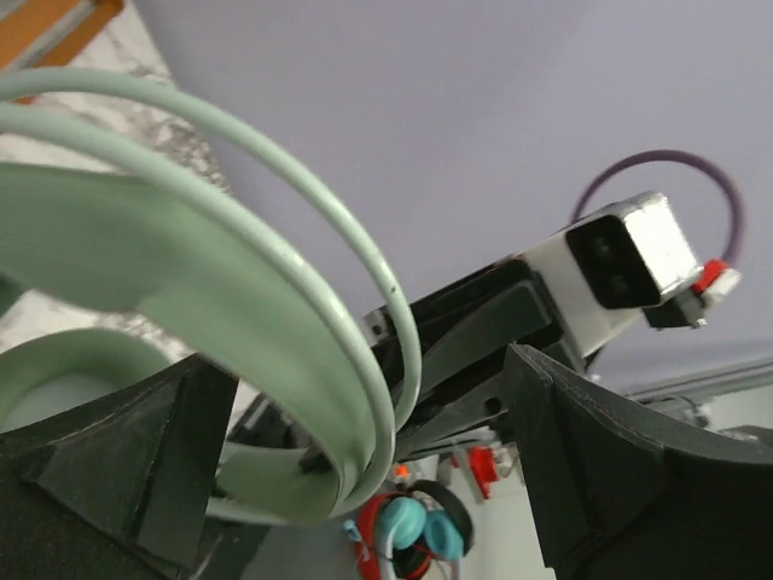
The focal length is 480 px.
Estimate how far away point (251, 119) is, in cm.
78.7
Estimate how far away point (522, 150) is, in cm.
71.9
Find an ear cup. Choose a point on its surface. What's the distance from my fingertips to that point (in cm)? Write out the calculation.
Where the fingertips would meet: at (369, 355), depth ≈ 14.9 cm
Ear cup: at (404, 516), depth ≈ 88.5 cm
Ahead = object depth - fingertip depth = 88.5 - 14.9 = 73.6 cm
Right of the fingertips ≈ 3.2 cm
Down from the fingertips ≈ 39.6 cm
Distance = √(ahead² + right² + down²) = √(73.6² + 3.2² + 39.6²) = 83.6 cm
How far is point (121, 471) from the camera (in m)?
0.084
